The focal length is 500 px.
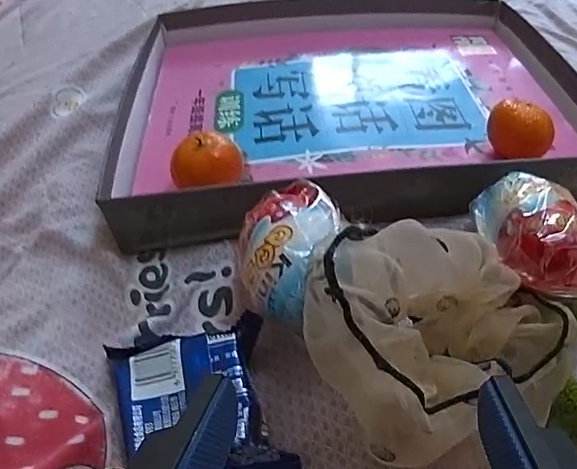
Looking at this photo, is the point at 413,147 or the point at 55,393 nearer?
the point at 55,393

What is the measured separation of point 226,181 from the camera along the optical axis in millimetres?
254

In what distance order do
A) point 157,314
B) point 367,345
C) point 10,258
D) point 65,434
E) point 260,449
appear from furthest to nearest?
point 10,258 → point 157,314 → point 65,434 → point 260,449 → point 367,345

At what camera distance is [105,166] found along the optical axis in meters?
0.250

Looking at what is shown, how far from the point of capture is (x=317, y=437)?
7.02 inches

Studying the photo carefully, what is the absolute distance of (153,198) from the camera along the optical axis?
0.756 ft

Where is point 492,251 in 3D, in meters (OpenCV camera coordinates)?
(0.075, 0.006, 0.173)

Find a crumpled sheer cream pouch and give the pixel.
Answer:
[435, 340]

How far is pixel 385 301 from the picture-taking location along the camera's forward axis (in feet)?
0.494

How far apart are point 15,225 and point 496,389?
270 mm

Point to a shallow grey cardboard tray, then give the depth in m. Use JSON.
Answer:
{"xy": [371, 191], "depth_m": 0.240}

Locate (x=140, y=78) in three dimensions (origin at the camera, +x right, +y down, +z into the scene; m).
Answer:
(-0.106, -0.108, 0.327)

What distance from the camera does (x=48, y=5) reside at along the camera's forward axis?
47.6cm

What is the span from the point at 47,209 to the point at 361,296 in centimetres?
21.3

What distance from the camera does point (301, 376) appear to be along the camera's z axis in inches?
7.63

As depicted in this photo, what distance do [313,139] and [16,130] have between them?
216mm

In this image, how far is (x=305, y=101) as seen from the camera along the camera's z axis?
12.77 inches

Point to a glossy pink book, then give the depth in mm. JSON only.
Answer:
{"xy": [346, 106], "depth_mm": 317}

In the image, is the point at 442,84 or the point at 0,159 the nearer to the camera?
the point at 0,159

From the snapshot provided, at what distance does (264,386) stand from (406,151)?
0.533 ft

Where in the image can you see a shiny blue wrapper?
(181,388)
